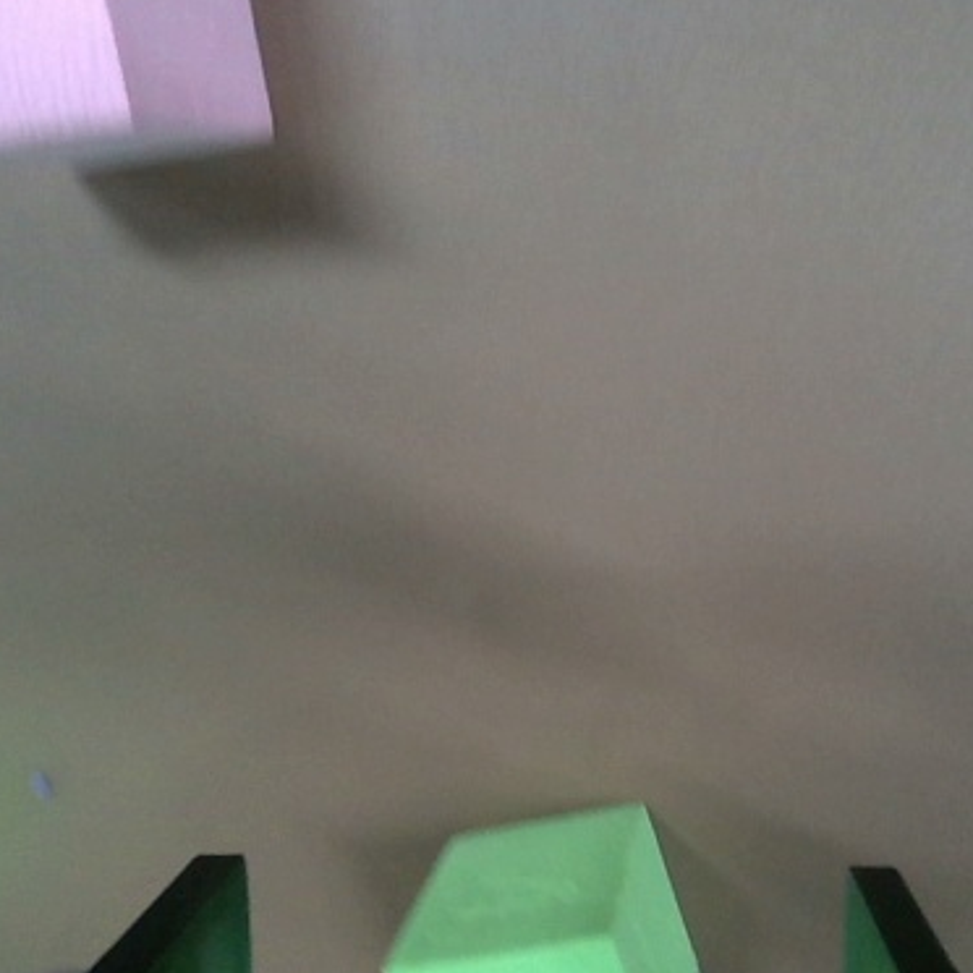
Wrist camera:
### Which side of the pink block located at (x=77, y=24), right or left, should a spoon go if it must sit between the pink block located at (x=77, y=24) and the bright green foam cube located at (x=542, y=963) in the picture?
Right.

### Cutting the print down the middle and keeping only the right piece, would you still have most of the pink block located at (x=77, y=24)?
No.

